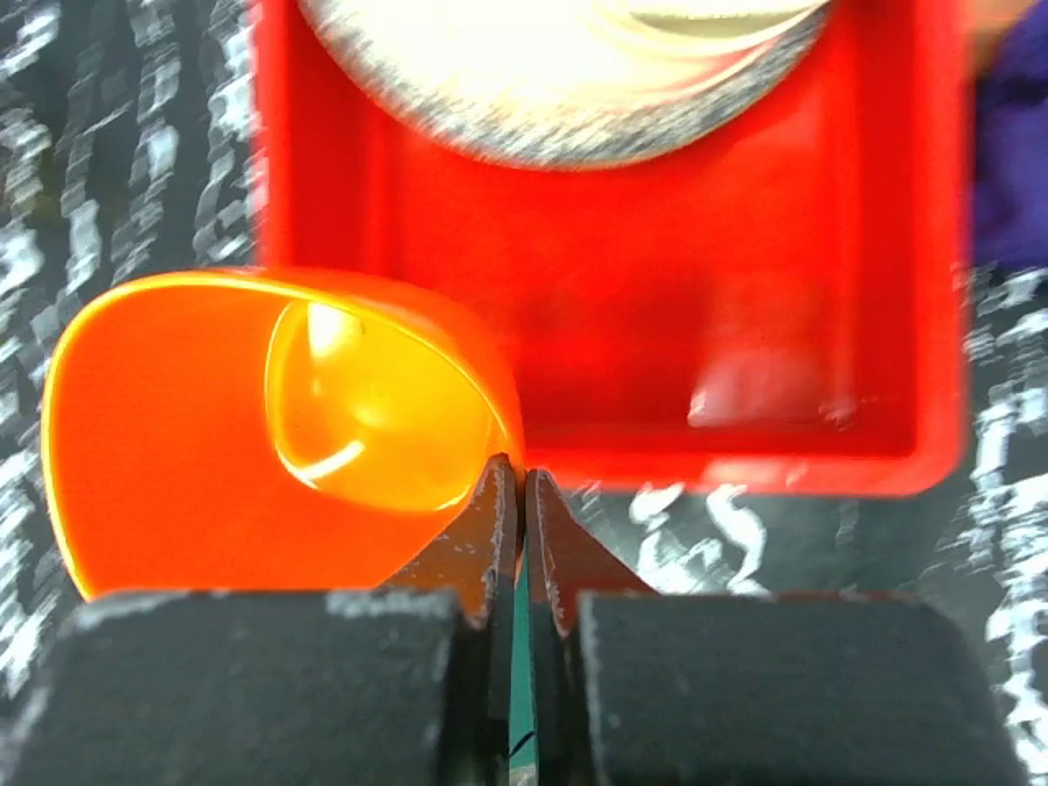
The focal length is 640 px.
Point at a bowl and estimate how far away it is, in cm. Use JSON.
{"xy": [246, 426], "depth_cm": 19.2}
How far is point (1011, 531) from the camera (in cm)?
30.5
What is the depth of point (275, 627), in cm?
3.4
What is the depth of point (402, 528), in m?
0.206
